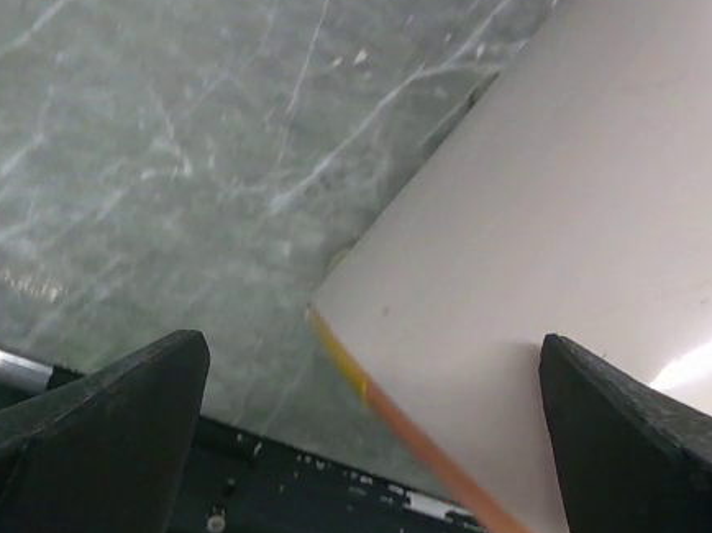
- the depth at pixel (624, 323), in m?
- The depth is 0.149 m.
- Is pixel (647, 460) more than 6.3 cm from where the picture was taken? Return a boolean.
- True
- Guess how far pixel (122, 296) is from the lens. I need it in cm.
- It's about 33.4 cm away.
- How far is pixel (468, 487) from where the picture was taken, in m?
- Approximately 0.159 m.
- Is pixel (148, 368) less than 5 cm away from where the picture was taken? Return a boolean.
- False
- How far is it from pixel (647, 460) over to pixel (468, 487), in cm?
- Around 7.9 cm, point to point.
